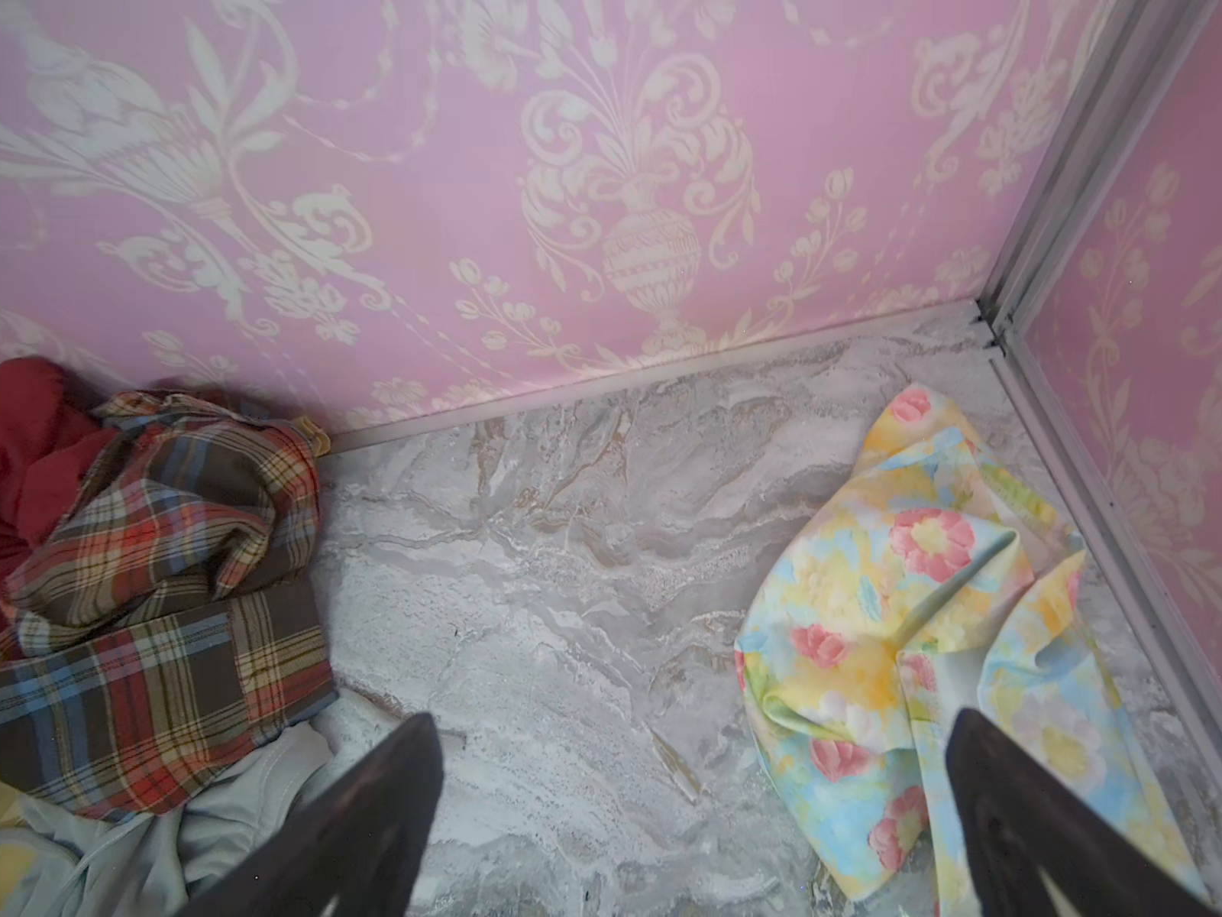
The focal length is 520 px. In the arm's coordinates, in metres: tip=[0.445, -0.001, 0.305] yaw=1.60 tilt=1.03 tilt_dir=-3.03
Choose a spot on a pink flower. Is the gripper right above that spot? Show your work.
Pink flower: pixel (932, 536)
Spot straight below the gripper: (748, 777)
Error right in the image: about 0.117 m
Error up in the image: about 0.108 m
Image right, in the arm's axes = (cos(yaw), sin(yaw)) = (cos(1.60), sin(1.60)) = (-0.029, 1.000)
Image up, in the arm's axes = (-sin(yaw), cos(yaw)) = (-1.000, -0.029)
Move = error right * image right + error up * image up = 0.117 * (-0.029, 1.000) + 0.108 * (-1.000, -0.029) = (-0.111, 0.114) m
Goal = tip + move = (0.445, -0.001) + (-0.111, 0.114) = (0.334, 0.113) m
Length of the move = sqrt((-0.111)^2 + 0.114^2) = 0.159 m
Lined up (within 0.02 m)? 0.159 >= 0.02, so no
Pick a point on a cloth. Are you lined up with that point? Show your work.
Cloth: pixel (912, 616)
Spot straight below the gripper: (748, 777)
Error right in the image: about 0.108 m
Error up in the image: about 0.077 m
Image right, in the arm's axes = (cos(yaw), sin(yaw)) = (cos(1.60), sin(1.60)) = (-0.029, 1.000)
Image up, in the arm's axes = (-sin(yaw), cos(yaw)) = (-1.000, -0.029)
Move = error right * image right + error up * image up = 0.108 * (-0.029, 1.000) + 0.077 * (-1.000, -0.029) = (-0.080, 0.106) m
Goal = tip + move = (0.445, -0.001) + (-0.080, 0.106) = (0.365, 0.105) m
Length of the move = sqrt((-0.080)^2 + 0.106^2) = 0.133 m
Lined up (within 0.02 m)? 0.133 >= 0.02, so no
